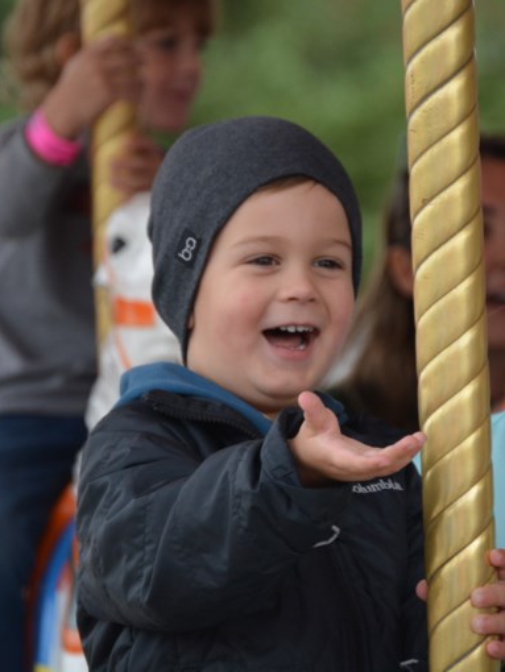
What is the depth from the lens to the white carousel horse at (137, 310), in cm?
559.2
